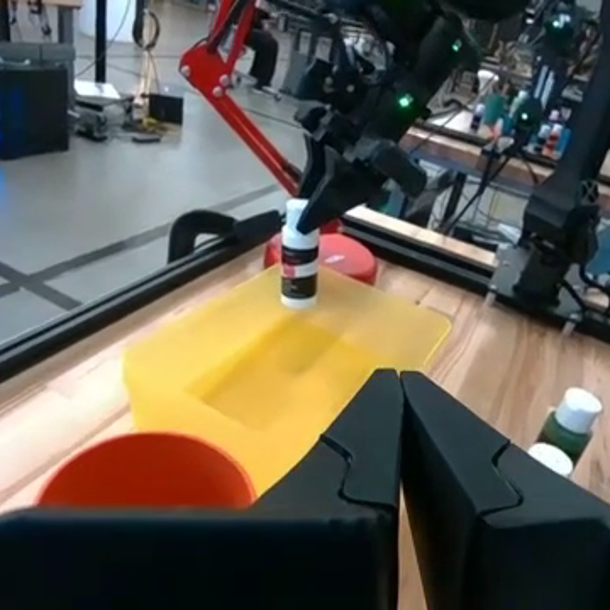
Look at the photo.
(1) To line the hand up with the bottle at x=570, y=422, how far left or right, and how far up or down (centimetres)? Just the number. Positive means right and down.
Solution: 15.6, 16.2
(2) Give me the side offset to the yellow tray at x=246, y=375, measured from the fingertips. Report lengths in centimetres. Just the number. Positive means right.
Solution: -10.2
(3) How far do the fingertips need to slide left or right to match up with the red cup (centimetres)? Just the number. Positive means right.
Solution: -10.5
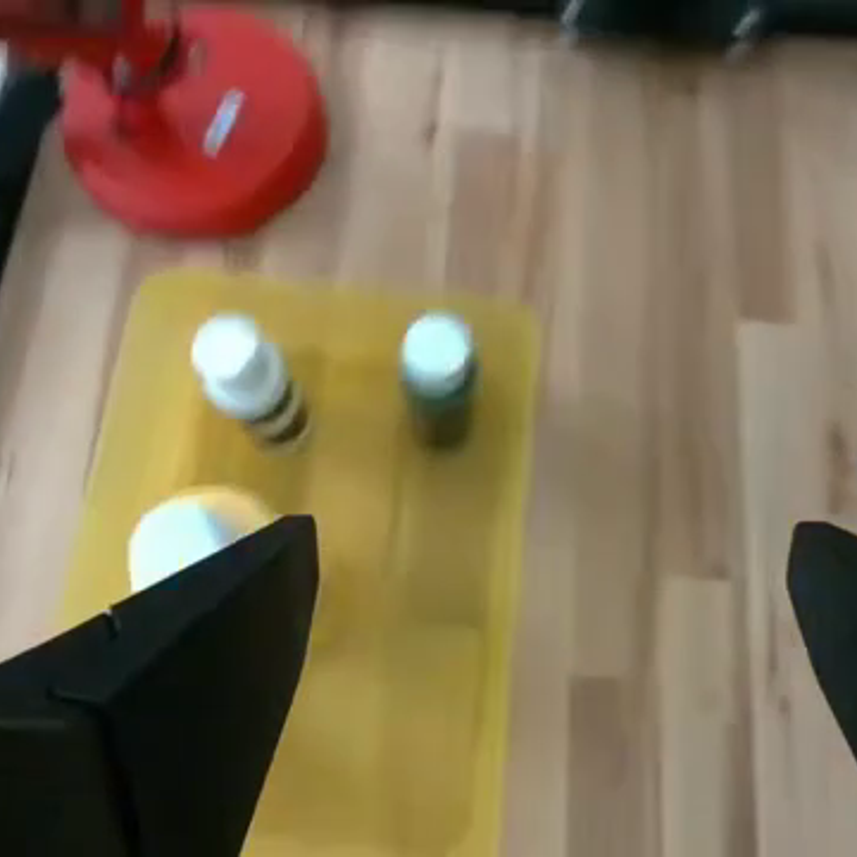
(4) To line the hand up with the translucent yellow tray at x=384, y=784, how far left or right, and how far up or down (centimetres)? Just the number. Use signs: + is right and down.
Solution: -5.8, 21.4
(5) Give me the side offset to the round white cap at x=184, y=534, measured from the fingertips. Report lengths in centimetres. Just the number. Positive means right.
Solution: -9.6
